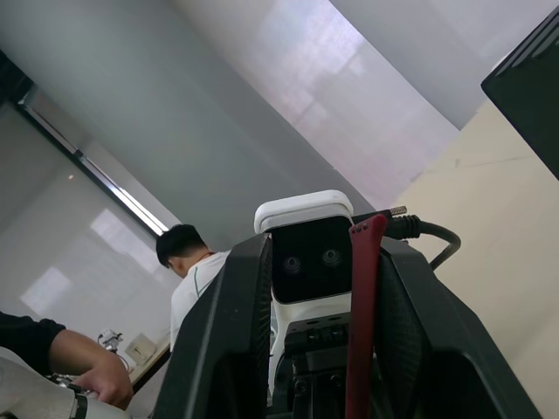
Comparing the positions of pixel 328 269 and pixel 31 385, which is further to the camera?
pixel 31 385

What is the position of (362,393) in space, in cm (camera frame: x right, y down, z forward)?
(1.8, 4.1, 7.7)

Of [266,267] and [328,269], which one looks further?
[328,269]

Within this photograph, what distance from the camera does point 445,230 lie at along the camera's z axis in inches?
7.01

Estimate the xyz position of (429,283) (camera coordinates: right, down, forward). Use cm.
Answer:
(2.8, 1.4, 6.6)

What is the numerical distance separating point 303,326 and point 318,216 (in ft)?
0.169

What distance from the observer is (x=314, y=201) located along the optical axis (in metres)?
0.146

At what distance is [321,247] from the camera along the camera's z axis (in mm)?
152

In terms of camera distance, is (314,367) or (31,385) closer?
(314,367)

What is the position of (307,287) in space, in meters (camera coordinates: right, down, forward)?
(0.012, 0.036, 0.158)

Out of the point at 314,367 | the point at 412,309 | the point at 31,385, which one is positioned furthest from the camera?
the point at 31,385

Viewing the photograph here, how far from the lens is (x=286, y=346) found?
0.489ft

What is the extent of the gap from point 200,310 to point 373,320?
37 mm

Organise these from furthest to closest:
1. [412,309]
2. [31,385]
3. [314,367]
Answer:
[31,385]
[314,367]
[412,309]

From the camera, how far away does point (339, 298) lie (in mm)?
161

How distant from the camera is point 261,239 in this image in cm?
8.4

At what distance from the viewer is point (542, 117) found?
0.507ft

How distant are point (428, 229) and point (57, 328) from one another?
0.905 meters

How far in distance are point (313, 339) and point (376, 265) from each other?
0.272 feet

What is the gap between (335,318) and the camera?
0.156 meters

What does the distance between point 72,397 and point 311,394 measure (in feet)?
0.977

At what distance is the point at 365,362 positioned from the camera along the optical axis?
0.077m

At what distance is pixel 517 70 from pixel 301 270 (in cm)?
13.1
